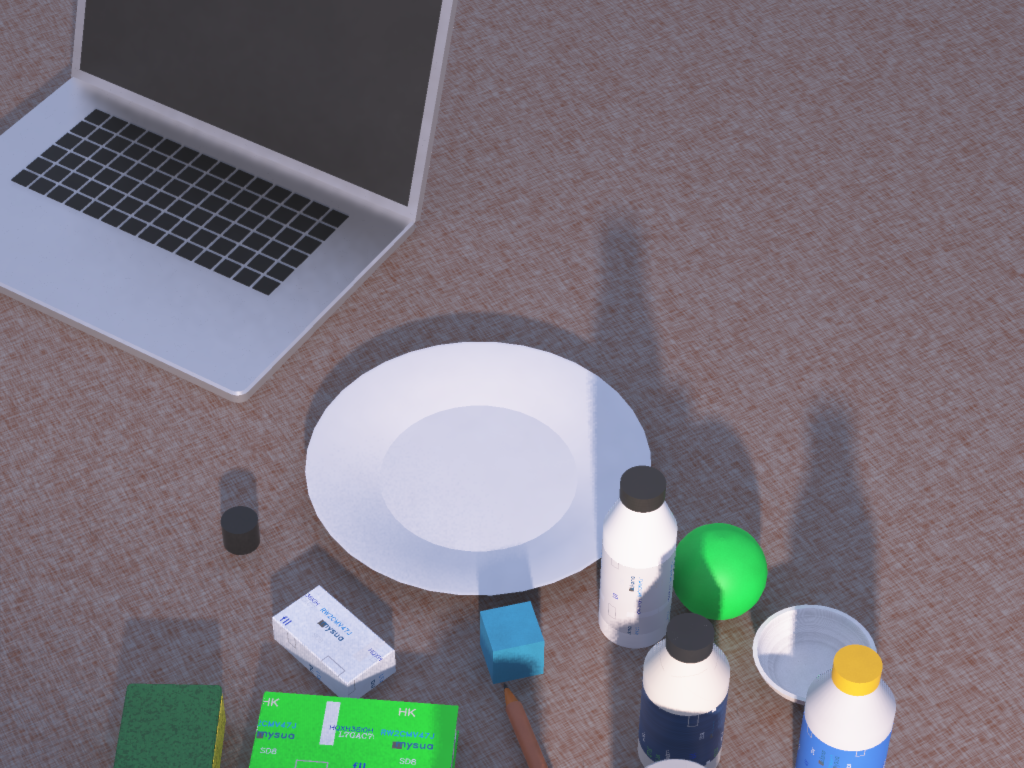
**Question:** I want to know how far the box near <334, 644> is from the camera.
**Answer:** 156 cm.

**Question:** Estimate the distance that separates the cylinder near <240, 530> and the bottle near <637, 561>.
**Answer:** 30 cm.

**Question:** Guess how far the bottle near <637, 561> is from the lens.
**Answer:** 152 cm.

**Question:** At what distance from the camera does the cylinder near <240, 530> appear?
**Answer:** 163 cm.

**Question:** From where this photo was taken, how far away is the spot at <349, 452>?
**Answer:** 170 cm.

**Question:** Along the viewing direction, how far away is the spot at <181, 318>?
**Answer:** 180 cm.

